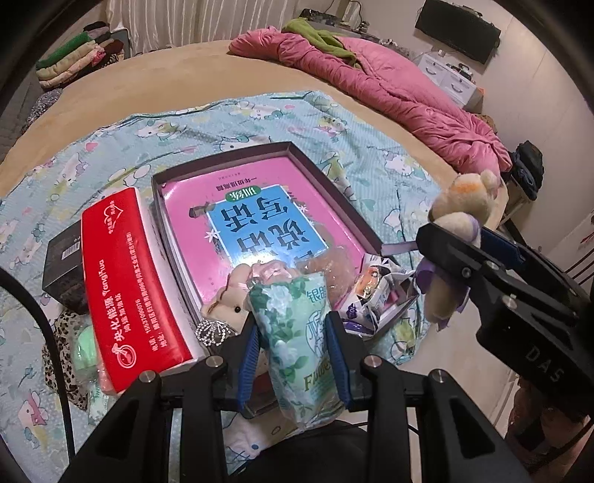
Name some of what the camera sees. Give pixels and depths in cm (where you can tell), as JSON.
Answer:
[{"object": "pink book", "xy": [238, 223], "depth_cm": 27.6}, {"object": "shallow dark tray", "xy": [327, 186], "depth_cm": 32.0}, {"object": "red box", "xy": [130, 282], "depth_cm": 13.7}, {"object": "small plush", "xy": [230, 301]}, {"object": "green floral tissue pack", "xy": [293, 323], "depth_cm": 10.4}]

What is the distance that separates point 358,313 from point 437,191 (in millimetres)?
380

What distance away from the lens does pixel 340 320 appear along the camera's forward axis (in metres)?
0.108

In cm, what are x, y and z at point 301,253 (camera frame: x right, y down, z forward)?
(0.8, -0.8, 27.5)

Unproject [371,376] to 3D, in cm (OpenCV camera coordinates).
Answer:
(2.7, 4.1, 7.0)

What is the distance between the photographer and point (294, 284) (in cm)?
11.8

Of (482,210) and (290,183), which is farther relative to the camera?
(290,183)

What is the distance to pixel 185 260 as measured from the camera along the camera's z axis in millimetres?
238

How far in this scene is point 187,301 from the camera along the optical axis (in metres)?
0.191

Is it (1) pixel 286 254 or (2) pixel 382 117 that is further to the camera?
(2) pixel 382 117

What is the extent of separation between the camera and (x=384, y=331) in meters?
0.229

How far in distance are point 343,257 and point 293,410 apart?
173 millimetres

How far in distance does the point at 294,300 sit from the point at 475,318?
131.1 centimetres

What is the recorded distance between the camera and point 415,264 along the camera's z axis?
1.008 feet

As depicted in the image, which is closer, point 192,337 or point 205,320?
point 192,337

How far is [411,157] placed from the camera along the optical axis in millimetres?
463

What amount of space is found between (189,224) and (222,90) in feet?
1.604

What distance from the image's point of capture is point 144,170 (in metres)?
0.301
